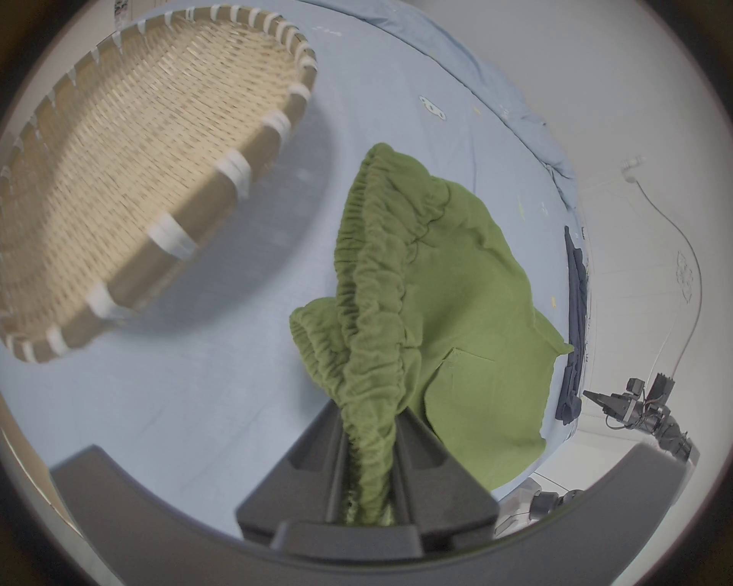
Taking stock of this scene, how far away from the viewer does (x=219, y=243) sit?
0.106 m

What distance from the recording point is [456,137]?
0.750 ft

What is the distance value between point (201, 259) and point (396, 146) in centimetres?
20.1

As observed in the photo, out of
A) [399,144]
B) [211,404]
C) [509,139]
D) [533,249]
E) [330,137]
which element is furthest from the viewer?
[509,139]

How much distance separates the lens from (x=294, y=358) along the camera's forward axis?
0.399 ft

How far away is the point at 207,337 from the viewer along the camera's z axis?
0.100 meters

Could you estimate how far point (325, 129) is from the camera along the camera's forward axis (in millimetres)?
143

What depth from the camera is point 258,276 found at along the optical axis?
11.6 cm

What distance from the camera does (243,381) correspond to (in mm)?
106

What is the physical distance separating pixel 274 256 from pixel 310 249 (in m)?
0.025

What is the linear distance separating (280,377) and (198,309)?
0.068 metres

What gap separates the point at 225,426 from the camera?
0.097m

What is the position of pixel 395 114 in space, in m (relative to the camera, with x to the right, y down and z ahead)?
(0.035, -0.210, 0.181)

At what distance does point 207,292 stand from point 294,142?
5.15 inches

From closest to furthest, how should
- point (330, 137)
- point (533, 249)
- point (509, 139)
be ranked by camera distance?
point (330, 137)
point (533, 249)
point (509, 139)

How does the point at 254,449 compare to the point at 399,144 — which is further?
the point at 399,144

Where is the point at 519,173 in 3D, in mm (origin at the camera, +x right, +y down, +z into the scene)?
(348, -272, 331)

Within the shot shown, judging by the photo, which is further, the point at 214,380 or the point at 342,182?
the point at 342,182

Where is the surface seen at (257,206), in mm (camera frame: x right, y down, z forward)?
(-74, -59, 118)

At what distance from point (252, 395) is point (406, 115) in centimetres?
32.1

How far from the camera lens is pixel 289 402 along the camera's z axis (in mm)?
117
